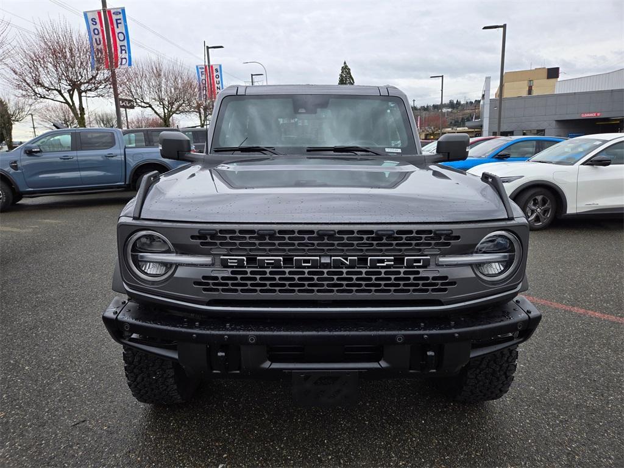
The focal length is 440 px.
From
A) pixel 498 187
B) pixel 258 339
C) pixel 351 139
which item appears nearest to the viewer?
pixel 258 339

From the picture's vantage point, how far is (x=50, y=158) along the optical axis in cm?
1011

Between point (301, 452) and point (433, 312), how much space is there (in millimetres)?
996

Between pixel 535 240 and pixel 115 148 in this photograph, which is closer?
pixel 535 240

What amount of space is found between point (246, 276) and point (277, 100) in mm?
1984

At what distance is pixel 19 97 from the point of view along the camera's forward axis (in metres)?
20.9

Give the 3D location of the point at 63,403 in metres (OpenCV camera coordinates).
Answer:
(-1.46, 0.99, 2.59)

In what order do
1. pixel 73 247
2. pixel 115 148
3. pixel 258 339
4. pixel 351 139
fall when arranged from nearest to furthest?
pixel 258 339, pixel 351 139, pixel 73 247, pixel 115 148

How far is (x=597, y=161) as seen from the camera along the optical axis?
674 centimetres

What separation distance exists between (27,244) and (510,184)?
761 centimetres

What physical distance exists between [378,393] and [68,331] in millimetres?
2531

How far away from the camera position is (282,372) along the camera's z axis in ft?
6.10

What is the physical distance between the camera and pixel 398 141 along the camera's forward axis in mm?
3252

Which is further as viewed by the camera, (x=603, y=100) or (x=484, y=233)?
(x=603, y=100)

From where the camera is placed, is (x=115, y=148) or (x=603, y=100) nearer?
(x=115, y=148)

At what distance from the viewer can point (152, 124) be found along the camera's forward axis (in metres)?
63.8

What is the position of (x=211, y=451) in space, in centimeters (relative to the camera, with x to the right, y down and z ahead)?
(-50, 108, 220)

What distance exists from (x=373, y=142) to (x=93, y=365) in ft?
8.24

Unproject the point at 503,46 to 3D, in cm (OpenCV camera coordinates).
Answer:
(912, -895, 2100)

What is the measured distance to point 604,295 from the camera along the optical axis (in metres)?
4.32

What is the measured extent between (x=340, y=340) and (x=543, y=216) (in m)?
6.58

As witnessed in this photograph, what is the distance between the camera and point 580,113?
4059 centimetres

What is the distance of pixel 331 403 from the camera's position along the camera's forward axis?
1.97 meters
